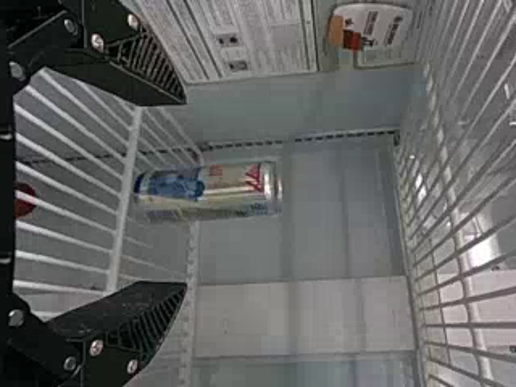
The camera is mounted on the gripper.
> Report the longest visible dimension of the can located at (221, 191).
0.133 meters
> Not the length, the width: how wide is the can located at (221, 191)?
0.048 meters
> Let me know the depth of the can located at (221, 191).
0.316 meters
